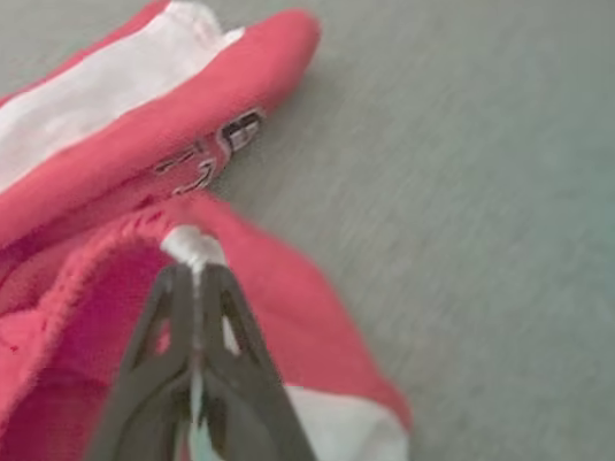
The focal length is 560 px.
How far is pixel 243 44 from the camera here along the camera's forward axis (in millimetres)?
218

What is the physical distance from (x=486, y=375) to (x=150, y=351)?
12.2cm

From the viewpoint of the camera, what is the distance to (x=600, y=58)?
0.879 ft

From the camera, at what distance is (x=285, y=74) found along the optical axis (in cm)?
21.1

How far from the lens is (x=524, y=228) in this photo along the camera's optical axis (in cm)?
21.0

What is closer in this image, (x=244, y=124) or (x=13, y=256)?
(x=13, y=256)

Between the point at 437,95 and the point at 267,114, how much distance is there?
7.3 centimetres

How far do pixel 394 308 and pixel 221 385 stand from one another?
11.5 centimetres

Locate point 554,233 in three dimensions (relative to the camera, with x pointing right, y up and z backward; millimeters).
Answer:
(82, -1, -210)

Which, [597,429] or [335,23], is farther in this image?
[335,23]

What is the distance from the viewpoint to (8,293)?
13.5 centimetres

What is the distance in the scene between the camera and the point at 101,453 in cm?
6.4

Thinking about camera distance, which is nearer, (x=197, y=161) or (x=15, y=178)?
(x=15, y=178)

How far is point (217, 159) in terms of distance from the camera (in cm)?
19.7

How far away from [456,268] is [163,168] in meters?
0.10

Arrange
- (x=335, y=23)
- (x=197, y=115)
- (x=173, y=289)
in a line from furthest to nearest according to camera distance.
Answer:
(x=335, y=23), (x=197, y=115), (x=173, y=289)

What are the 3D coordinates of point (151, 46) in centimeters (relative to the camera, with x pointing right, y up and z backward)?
(-6.2, 7.4, -21.9)

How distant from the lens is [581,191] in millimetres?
222

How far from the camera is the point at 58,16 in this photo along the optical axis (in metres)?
0.29

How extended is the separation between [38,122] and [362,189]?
0.12 meters

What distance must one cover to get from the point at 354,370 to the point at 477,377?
0.04 meters

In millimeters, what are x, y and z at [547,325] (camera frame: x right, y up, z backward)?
(72, -29, -189)

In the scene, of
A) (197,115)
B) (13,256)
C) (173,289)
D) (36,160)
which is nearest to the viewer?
(173,289)
